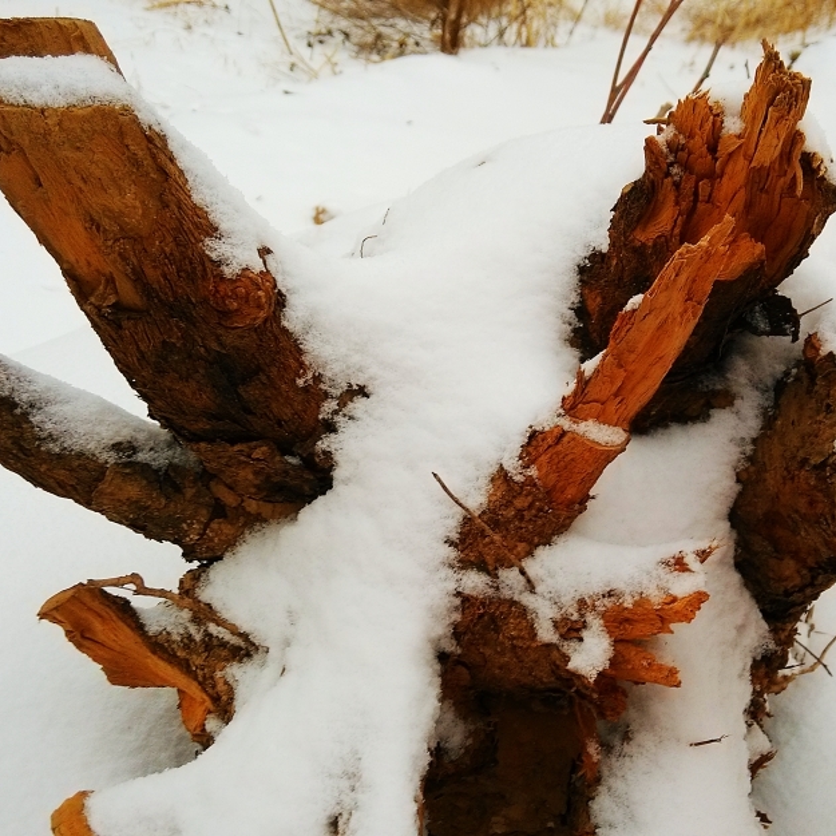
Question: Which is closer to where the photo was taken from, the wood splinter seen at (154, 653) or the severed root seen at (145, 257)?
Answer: I'd say the severed root.

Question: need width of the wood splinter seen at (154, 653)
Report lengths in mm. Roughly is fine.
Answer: I'd estimate 63 millimetres.

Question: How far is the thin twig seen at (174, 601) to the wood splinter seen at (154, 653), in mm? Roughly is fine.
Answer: It's about 41 millimetres.

